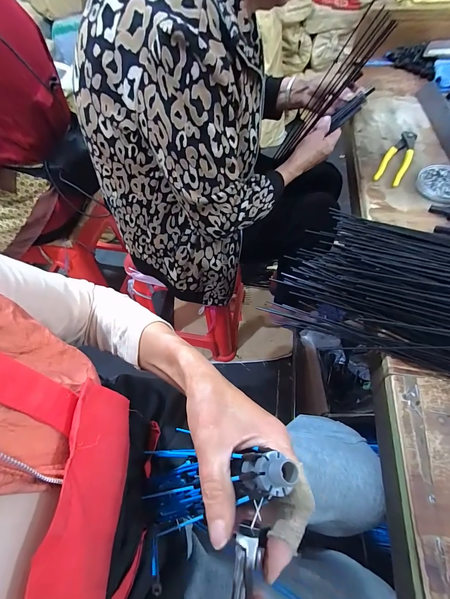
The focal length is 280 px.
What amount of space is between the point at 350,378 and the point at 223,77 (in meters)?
0.822

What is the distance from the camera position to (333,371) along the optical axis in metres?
0.899

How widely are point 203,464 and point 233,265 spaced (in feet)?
1.868

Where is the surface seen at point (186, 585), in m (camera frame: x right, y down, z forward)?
(-0.047, 0.347, 0.287)

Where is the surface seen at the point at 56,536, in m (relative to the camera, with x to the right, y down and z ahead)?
(-0.098, 0.139, 0.139)

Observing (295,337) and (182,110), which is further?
(295,337)

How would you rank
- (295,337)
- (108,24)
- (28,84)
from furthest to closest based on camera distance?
(295,337) > (28,84) > (108,24)

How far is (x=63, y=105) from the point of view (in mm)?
755

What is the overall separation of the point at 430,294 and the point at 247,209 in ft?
1.255

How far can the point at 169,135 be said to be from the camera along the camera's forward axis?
1.503 ft

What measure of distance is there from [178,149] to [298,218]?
362 millimetres

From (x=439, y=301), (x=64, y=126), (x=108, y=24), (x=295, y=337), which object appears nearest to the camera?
(x=108, y=24)

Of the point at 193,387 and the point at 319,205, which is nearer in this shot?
the point at 193,387

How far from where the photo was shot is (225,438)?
187 millimetres

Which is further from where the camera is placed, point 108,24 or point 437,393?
point 108,24

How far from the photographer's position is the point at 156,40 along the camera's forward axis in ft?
1.295

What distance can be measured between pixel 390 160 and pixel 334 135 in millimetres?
131

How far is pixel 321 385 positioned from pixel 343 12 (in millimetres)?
1857

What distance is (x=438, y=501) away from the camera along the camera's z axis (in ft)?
0.868

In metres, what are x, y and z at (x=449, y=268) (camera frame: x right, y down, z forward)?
(0.381, -0.043, 0.512)

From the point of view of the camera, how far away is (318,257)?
66.8 centimetres

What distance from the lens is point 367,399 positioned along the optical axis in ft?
2.718

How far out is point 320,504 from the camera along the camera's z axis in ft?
1.045
